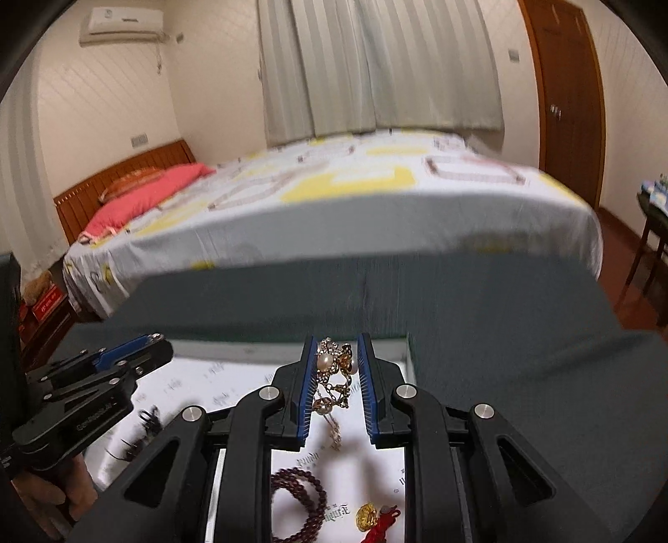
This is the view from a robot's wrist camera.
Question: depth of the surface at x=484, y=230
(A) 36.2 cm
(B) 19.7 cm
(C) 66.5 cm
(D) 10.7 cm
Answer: A

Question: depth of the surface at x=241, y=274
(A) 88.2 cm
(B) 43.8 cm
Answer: B

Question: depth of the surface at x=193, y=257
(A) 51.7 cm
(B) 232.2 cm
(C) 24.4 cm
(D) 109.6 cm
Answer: A

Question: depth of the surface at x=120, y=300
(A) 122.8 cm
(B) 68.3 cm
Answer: B

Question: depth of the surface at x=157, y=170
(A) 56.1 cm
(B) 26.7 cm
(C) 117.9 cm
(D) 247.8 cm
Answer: C

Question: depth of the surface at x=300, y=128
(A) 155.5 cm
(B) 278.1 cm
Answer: A

